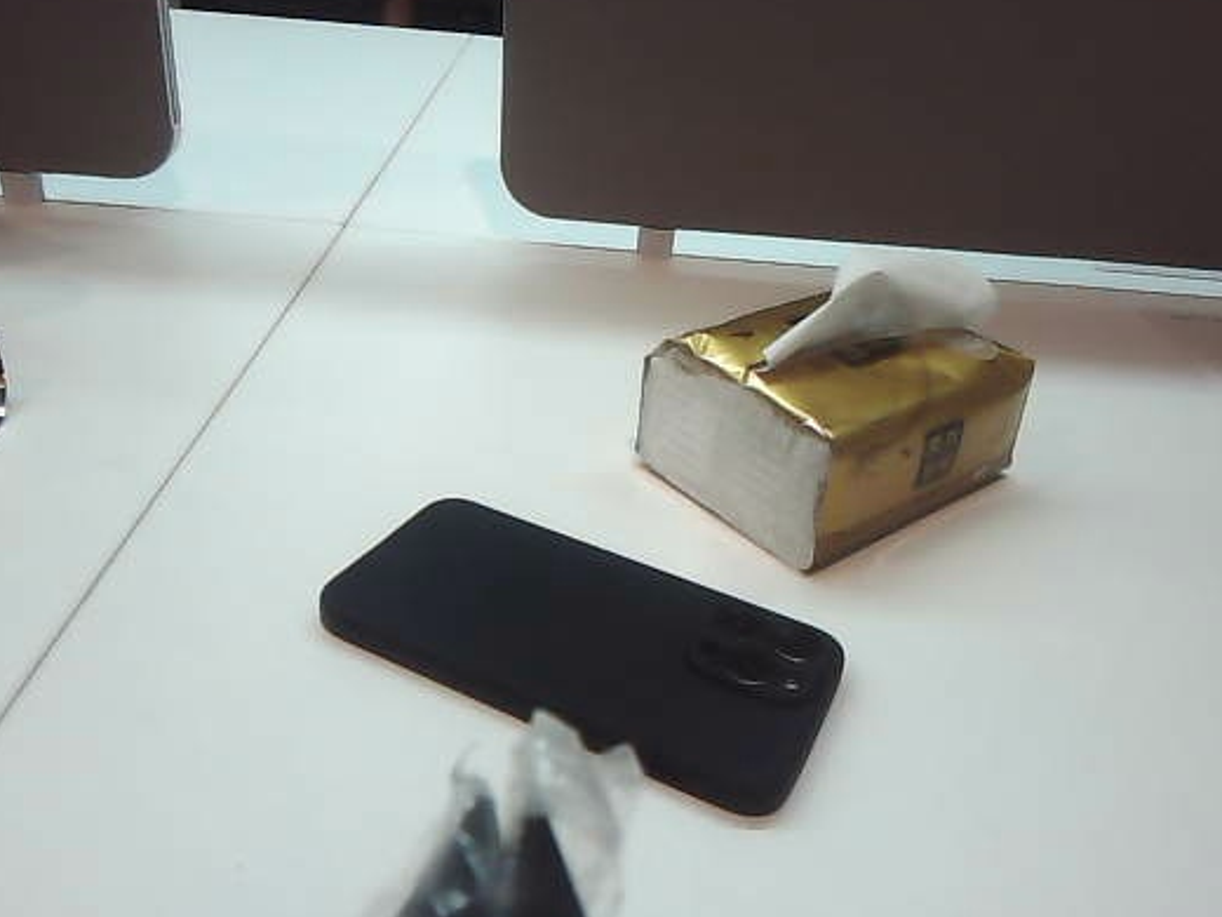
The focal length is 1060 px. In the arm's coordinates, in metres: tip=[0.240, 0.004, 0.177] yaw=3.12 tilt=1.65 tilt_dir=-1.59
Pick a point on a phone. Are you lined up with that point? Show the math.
Phone: at (583, 650)
Going straight down, the gripper lands: below the picture
Gap right in the picture ≈ 0.008 m
Gap up in the picture ≈ 0.205 m
Picture right, in the arm's axes = (cos(yaw), sin(yaw)) = (cos(3.12), sin(3.12)) = (-1.000, 0.022)
Picture up, in the arm's axes = (-sin(yaw), cos(yaw)) = (-0.022, -1.000)
Move = gap right × picture right + gap up × picture up = 0.008 × (-1.000, 0.022) + 0.205 × (-0.022, -1.000) = (-0.013, -0.205) m
New position = tip + move = (0.240, 0.004) + (-0.013, -0.205) = (0.227, -0.201) m
Distance to move = √((-0.013)² + (-0.205)²) = 0.205 m
Lined up (within 0.02 m)? 0.205 ≥ 0.02, so no
